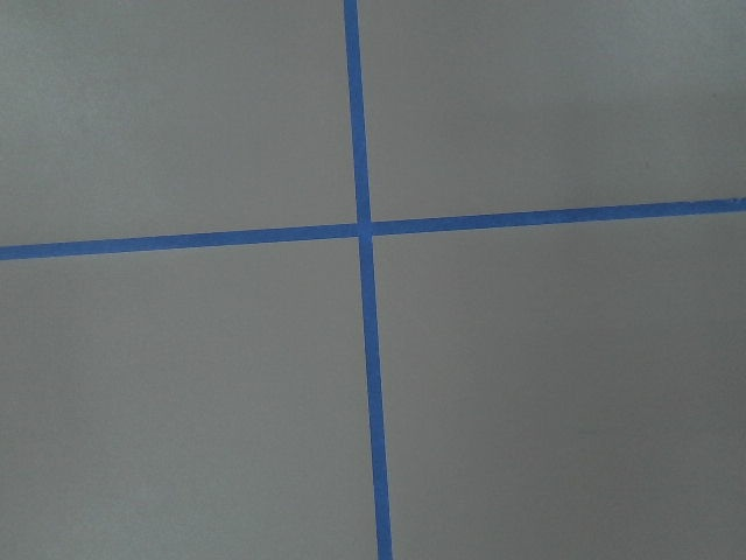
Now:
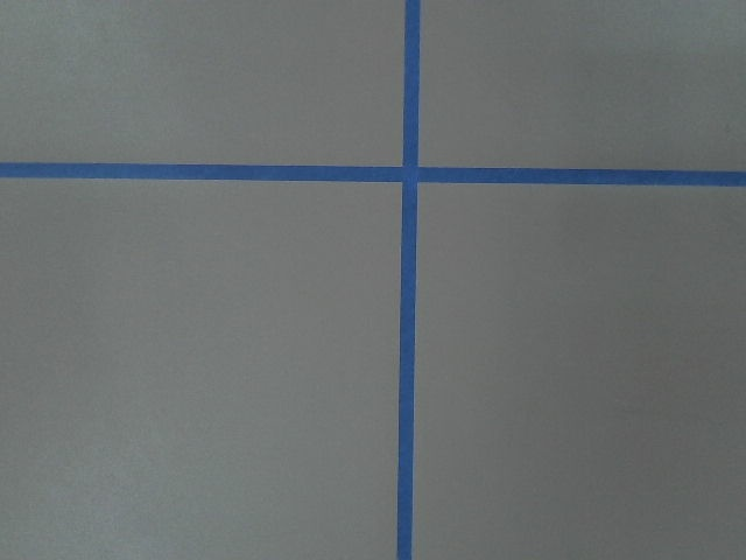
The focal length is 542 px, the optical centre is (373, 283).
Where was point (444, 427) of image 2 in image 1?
[415, 461]
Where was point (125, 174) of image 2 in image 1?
[106, 249]
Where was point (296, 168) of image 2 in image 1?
[261, 232]
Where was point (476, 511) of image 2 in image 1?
[452, 541]
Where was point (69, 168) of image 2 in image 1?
[56, 247]
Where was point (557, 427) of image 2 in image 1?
[521, 453]
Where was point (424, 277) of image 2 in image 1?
[385, 321]
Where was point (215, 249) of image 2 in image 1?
[191, 310]
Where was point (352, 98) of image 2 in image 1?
[307, 166]
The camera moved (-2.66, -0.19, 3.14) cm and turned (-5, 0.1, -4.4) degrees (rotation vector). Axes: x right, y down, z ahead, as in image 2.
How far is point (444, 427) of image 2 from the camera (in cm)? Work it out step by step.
Match in image 1: (415, 461)
Lens distortion: small
With the camera's turn undone = (415, 461) rotated by (5, -0.1, 4.4) degrees = (401, 413)
Shift in x = 401 − 444 = -43 px
Pixels from centre = 401 − 373 = 28 px
Depth = (focal length × move right − pixels from centre × move ahead) ÷ shift = (542 × (-2.66) − 28 × 3.14) ÷ (-43) = (-1441.72 − 87.92) ÷ (-43) = -1529.64 ÷ (-43) = 35.6 cm
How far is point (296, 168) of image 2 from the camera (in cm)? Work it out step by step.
Match in image 1: (261, 232)
Lens distortion: small
With the camera's turn undone = (261, 232) rotated by (5, -0.1, 4.4) degrees = (265, 175)
Shift in x = 265 − 296 = -31 px
Pixels from centre = 265 − 373 = -108 px
Depth = (focal length × move right − pixels from centre × move ahead) ÷ shift = (542 × (-2.66) − (-108) × 3.14) ÷ (-31) = (-1441.72 − (-339.12)) ÷ (-31) = -1102.6 ÷ (-31) = 35.6 cm
